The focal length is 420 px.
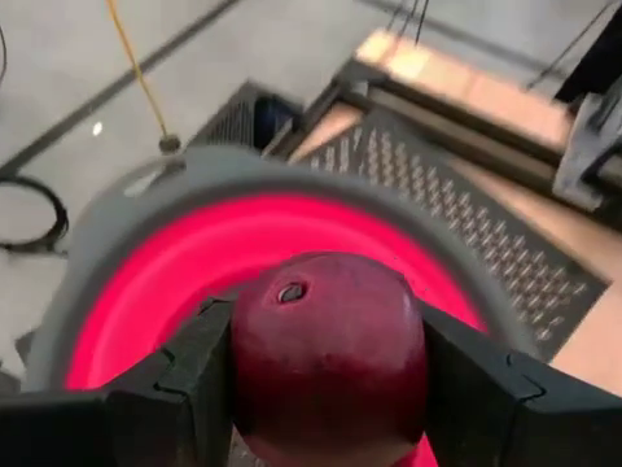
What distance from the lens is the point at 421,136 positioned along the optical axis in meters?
0.55

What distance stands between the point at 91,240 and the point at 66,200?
1.50 m

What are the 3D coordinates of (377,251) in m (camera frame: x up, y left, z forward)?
(-0.009, -0.035, 0.225)

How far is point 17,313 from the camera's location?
3.867 ft

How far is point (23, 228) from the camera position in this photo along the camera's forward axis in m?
1.33

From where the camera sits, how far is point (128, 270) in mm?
192

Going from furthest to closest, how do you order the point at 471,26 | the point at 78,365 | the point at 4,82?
the point at 471,26
the point at 4,82
the point at 78,365

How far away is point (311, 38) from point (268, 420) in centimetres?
227.9

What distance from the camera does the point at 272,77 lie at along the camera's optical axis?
193.0 centimetres

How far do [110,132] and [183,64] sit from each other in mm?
519

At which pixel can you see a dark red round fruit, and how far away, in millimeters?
(328, 349), 78 millimeters

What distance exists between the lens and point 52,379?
0.15 metres

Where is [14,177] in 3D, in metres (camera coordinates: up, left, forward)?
(0.203, 1.064, 1.429)

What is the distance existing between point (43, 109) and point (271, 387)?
2.03 meters

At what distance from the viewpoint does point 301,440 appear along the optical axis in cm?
8.0

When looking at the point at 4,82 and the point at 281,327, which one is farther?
the point at 4,82

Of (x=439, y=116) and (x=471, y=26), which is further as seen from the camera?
(x=471, y=26)

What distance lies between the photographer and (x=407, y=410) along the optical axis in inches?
3.20
